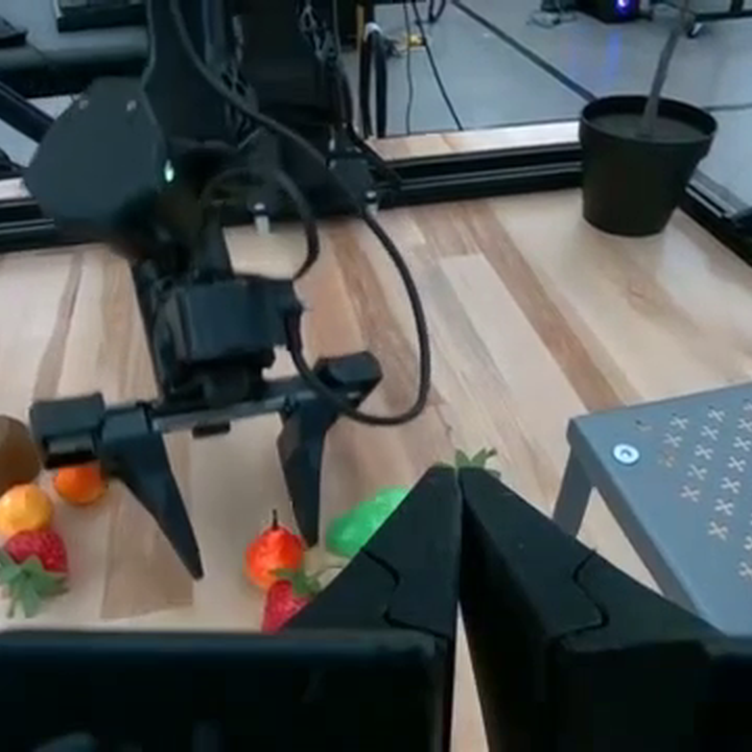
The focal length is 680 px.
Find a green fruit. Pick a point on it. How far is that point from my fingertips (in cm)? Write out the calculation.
Where the fingertips would meet: at (459, 495), depth ~ 10.9 cm
Green fruit: at (358, 519), depth ~ 37.3 cm
Ahead = object depth - fingertip depth = 37.3 - 10.9 = 26.4 cm
Right of the fingertips ~ -3.0 cm
Down from the fingertips ~ 5.8 cm
Total distance = sqrt(ahead**2 + right**2 + down**2) = sqrt(26.4**2 + (-3.0)**2 + 5.8**2) = 27.2 cm
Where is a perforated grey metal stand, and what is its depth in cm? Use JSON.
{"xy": [719, 468], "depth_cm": 23.9}
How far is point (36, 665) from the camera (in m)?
0.034
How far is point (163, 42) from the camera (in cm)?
36.7
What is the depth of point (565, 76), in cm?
369.5
